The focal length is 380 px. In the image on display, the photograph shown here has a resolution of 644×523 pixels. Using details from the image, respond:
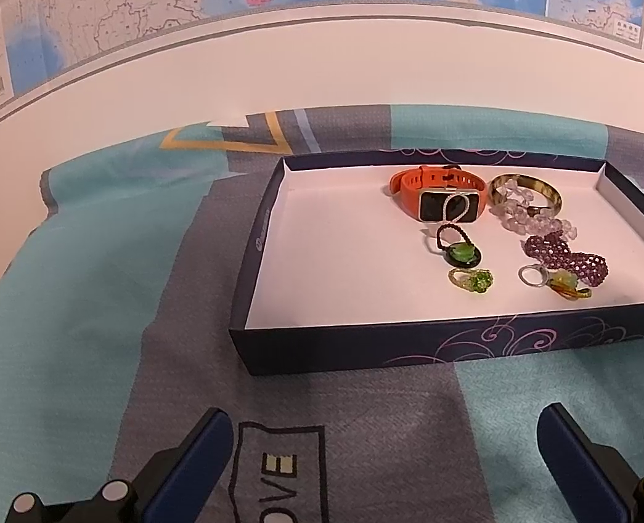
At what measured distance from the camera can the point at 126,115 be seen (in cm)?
37.0

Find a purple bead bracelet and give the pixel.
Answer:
(566, 262)

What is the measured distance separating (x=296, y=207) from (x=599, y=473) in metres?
0.26

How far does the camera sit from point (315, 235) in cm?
25.7

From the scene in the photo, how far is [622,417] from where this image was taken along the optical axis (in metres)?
0.12

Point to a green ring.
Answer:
[472,279]

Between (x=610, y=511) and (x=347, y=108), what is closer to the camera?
(x=610, y=511)

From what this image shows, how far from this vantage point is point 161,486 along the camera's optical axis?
0.07 metres

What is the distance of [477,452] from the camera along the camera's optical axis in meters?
0.13

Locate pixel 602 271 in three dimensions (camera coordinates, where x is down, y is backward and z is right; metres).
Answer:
(0.002, -0.189, 0.173)

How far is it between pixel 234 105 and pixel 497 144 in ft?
0.89

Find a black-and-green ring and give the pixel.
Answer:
(458, 250)

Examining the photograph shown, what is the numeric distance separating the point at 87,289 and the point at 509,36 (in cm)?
43.6

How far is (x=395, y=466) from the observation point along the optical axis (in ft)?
0.43

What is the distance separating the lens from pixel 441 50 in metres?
0.32

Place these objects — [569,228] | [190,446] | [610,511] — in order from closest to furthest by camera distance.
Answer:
[610,511], [190,446], [569,228]

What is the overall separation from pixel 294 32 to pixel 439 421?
1.145 feet

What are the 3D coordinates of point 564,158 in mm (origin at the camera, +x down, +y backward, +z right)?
(-99, -279, 210)

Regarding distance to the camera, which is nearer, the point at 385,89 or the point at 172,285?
the point at 172,285

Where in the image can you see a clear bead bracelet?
(535, 222)

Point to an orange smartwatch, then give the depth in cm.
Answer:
[437, 194], 24.3 cm

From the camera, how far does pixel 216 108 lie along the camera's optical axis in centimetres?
36.8

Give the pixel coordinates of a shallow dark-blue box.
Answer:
[480, 342]
